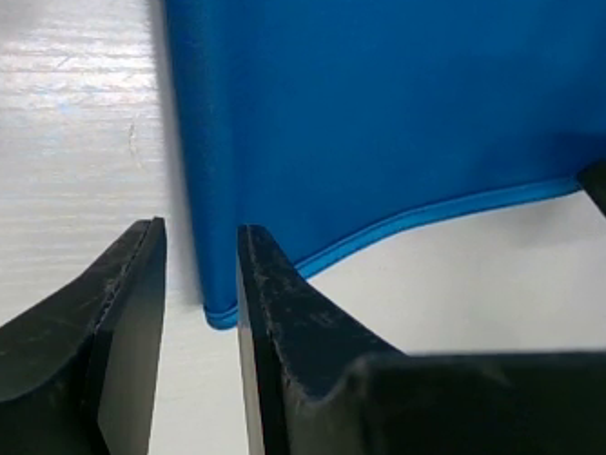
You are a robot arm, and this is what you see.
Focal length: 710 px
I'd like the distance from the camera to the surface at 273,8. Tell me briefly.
Its depth is about 21.6 centimeters.
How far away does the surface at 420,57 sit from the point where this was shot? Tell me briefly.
Approximately 25.8 centimeters.
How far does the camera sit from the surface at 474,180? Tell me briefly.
The surface at 474,180 sits about 31.0 centimeters away.
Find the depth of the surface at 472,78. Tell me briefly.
It's 27.9 centimeters away.
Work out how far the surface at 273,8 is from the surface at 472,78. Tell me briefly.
Around 9.8 centimeters, point to point.
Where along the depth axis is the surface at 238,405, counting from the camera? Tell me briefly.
Somewhere near 31.2 centimeters.
